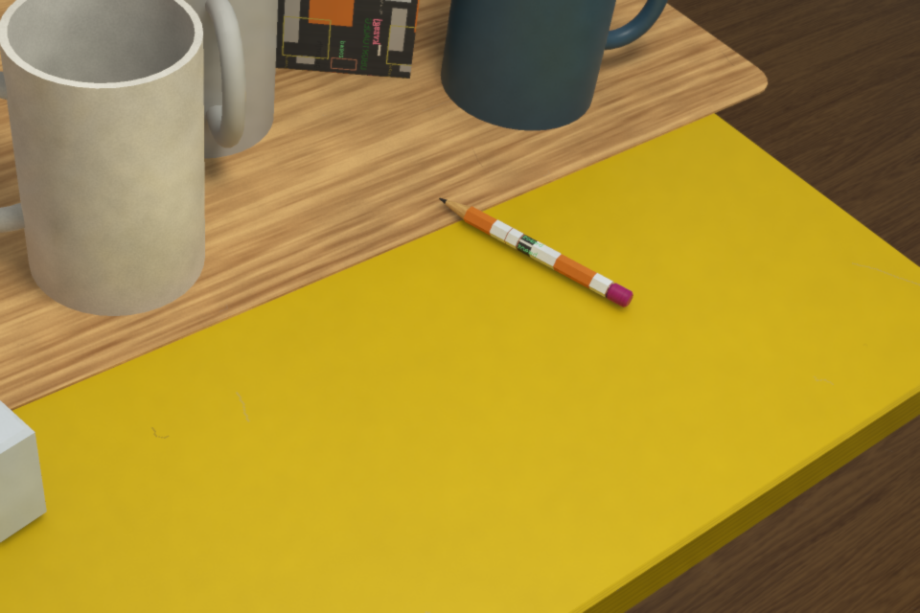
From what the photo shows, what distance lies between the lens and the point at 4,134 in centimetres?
61.0

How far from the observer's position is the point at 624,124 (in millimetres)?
677

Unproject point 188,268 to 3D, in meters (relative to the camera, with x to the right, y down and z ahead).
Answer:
(-0.111, -0.016, 0.546)

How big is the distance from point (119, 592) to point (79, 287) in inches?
5.31

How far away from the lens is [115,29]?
0.524 metres

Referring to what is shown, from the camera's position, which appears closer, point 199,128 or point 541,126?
point 199,128

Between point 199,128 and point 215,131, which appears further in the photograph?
point 215,131

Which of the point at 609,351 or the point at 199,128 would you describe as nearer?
the point at 199,128

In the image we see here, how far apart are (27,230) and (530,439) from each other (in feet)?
0.708

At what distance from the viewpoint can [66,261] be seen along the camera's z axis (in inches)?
20.46

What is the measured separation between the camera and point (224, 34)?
0.543 m

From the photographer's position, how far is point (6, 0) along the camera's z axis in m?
0.686

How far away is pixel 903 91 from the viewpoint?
6.922 ft

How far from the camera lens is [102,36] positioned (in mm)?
525

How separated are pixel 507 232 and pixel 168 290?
0.499 feet

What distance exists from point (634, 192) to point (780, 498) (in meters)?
0.174

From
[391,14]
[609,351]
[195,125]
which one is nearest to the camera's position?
[195,125]

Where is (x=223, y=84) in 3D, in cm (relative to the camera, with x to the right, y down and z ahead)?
(-9.8, -9.2, 55.0)

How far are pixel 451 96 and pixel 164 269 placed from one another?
0.662ft

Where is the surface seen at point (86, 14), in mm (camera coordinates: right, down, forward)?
(-145, -113, 516)

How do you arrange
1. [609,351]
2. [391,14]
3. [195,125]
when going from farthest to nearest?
[391,14]
[609,351]
[195,125]

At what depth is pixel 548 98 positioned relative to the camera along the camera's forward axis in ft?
2.136
